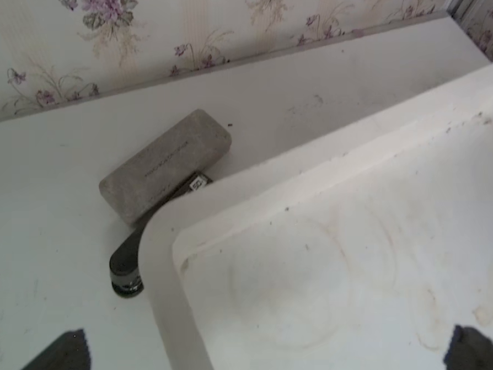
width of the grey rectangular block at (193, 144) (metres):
0.064
